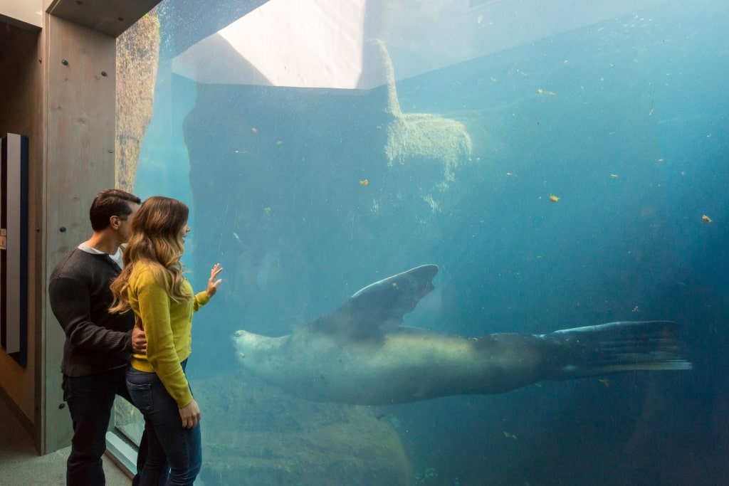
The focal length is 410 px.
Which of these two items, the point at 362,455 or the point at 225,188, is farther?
the point at 225,188

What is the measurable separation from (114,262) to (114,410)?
207 centimetres

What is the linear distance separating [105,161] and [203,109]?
1.93m

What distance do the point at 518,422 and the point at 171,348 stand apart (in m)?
2.24

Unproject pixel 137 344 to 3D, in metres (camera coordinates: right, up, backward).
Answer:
(-0.73, -0.33, -1.32)

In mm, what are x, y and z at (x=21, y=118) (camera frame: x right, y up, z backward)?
(-2476, 898, -2963)

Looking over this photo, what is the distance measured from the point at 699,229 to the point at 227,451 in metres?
3.95

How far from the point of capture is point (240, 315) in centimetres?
503

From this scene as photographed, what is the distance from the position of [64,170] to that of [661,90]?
137 inches

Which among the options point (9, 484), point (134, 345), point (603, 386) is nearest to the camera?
point (134, 345)

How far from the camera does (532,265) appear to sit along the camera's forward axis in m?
2.76

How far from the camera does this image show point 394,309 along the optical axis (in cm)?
311

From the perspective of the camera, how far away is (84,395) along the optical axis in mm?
1582

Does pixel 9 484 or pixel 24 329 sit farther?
pixel 24 329

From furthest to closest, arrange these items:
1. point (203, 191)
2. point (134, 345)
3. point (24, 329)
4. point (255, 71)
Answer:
point (203, 191) > point (255, 71) > point (24, 329) > point (134, 345)

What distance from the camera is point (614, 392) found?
1717 mm

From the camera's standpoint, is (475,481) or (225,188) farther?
(225,188)

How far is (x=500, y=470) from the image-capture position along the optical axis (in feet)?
8.14

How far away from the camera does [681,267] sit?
1.60m

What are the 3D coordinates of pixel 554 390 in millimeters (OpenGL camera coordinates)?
(1027, -795, -2217)

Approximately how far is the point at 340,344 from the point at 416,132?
2.12 m

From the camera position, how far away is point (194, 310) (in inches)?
63.2

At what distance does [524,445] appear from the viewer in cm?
237
